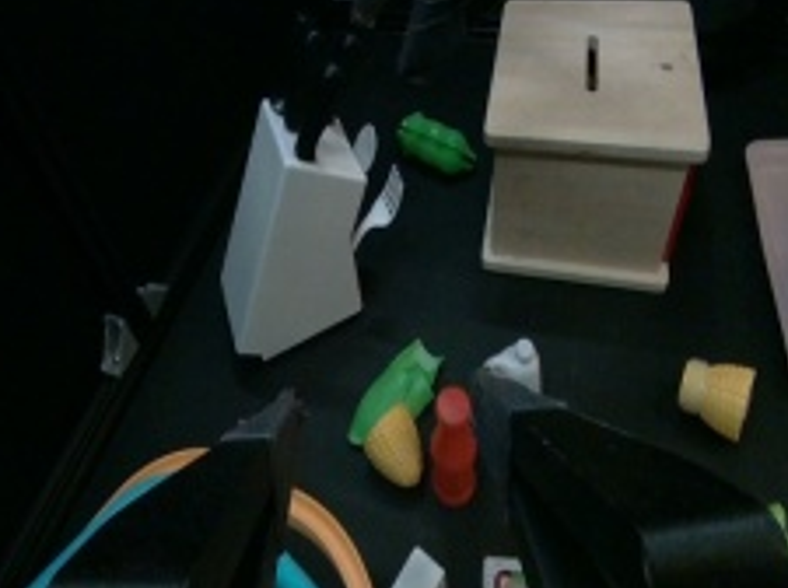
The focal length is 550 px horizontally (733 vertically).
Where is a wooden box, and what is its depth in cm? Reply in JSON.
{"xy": [597, 124], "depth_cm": 39.6}
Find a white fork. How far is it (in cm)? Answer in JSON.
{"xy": [390, 201], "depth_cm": 42.8}
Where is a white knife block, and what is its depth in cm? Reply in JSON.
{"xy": [288, 274], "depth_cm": 42.7}
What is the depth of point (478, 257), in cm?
49.3
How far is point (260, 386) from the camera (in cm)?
45.8
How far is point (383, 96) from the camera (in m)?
0.634
